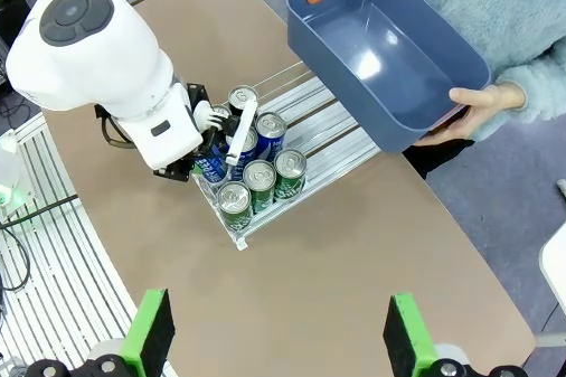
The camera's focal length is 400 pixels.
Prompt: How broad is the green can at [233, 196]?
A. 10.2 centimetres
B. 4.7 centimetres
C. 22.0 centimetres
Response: B

